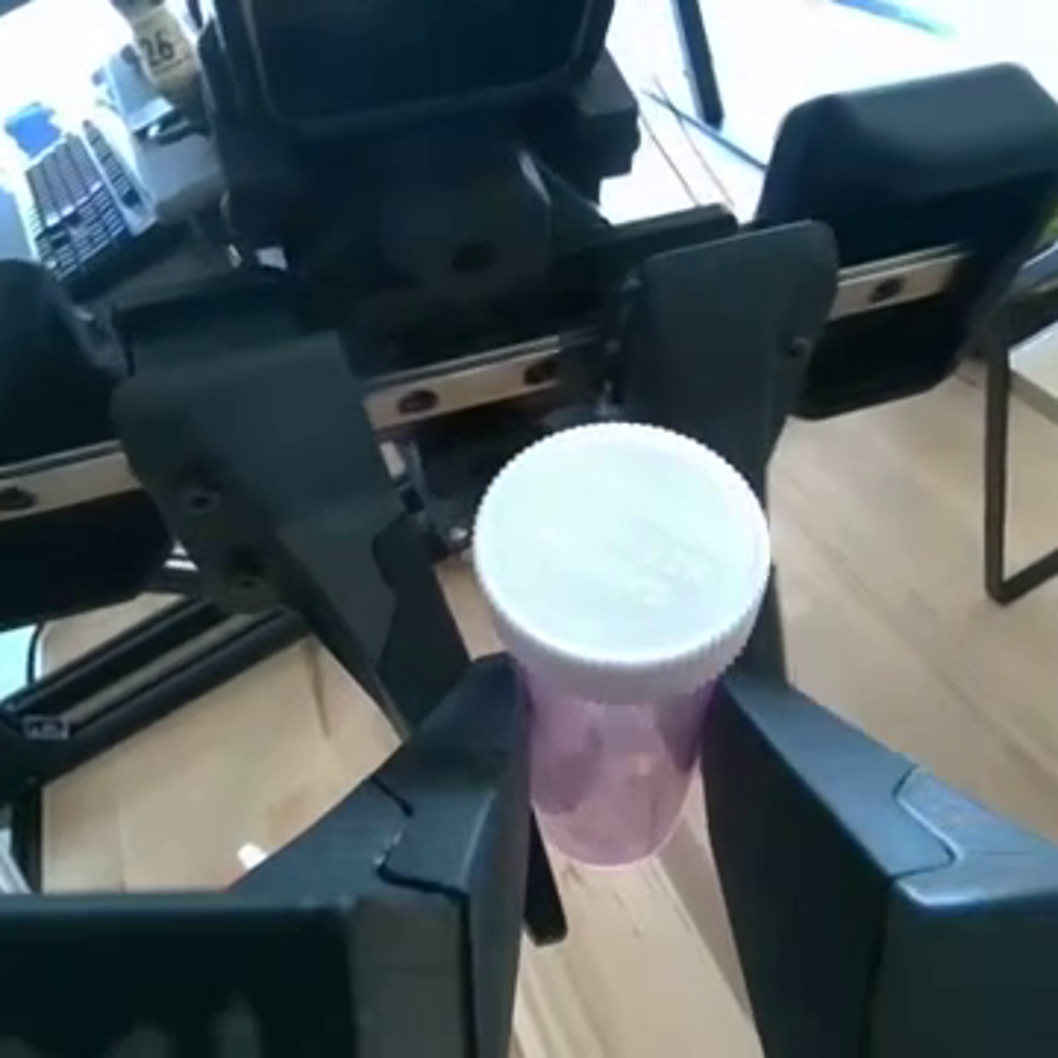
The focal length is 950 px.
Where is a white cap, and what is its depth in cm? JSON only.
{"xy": [618, 527], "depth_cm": 8.5}
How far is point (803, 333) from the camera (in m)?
0.14
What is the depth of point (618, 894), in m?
0.42
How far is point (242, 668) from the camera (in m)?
0.59
